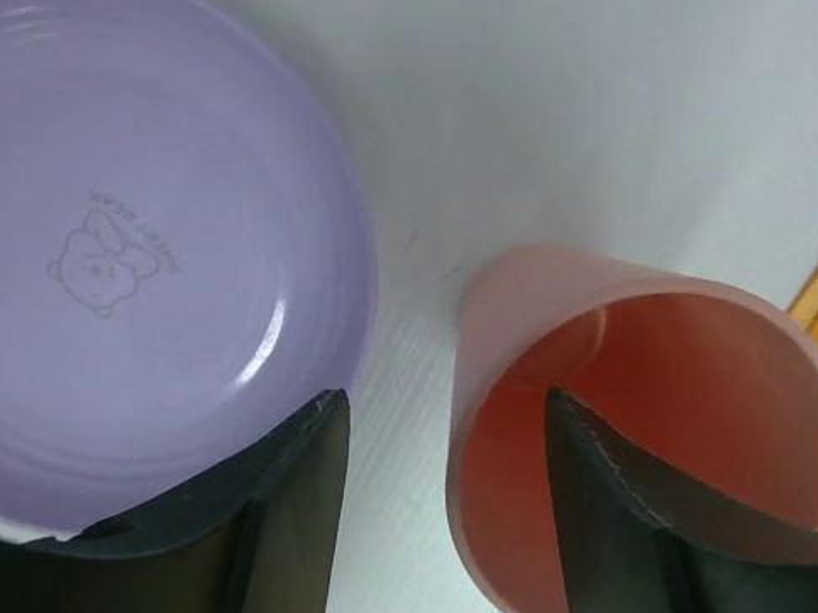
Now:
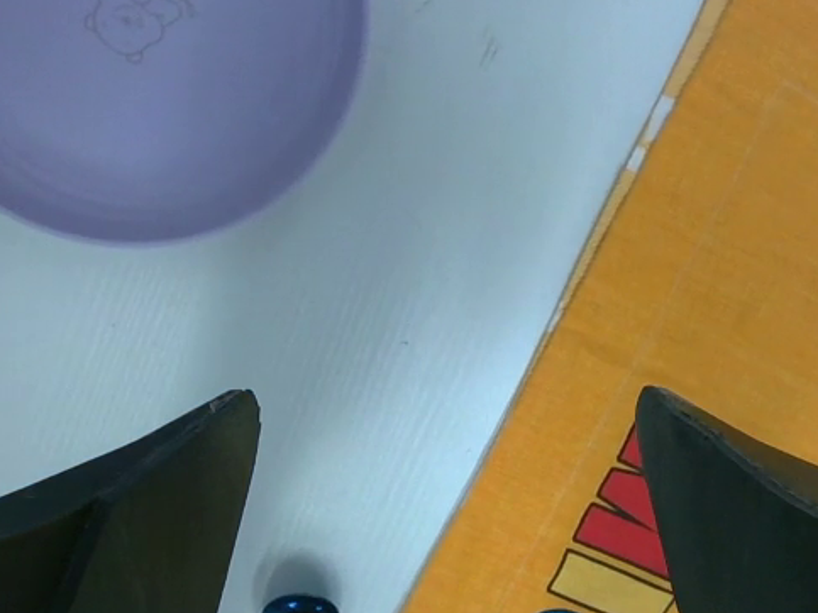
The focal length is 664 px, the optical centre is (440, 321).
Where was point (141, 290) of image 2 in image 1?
hidden
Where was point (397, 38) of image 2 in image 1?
[414, 311]
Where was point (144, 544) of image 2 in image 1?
on the gripper
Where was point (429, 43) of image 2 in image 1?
[452, 319]
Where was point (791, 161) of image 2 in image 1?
out of view
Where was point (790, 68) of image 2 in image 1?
out of view
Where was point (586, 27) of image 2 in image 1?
hidden
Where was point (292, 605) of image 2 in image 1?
out of view
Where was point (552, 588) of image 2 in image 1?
out of view
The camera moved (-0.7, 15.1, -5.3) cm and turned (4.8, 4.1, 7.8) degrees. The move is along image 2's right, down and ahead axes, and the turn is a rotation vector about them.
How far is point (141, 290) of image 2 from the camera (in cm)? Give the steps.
Match in image 1: hidden, so can't triangulate
Depth ≈ 30.6 cm
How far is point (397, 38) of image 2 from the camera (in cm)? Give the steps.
Match in image 1: (414, 311)
Lens distortion: small
Without the rotation = (414, 311) rotated by (-4.8, -4.1, -7.8) degrees = (369, 374)
Shift in y = 374 − 38 = 336 px
Pixels from centre = 374 − 321 = 53 px
Depth = (focal length × move down − pixels from centre × move ahead) ÷ shift = (664 × 15.1 − 53 × (-5.3)) ÷ 336 = (10026.4 − (-280.9)) ÷ 336 = 10307.3 ÷ 336 = 30.7 cm
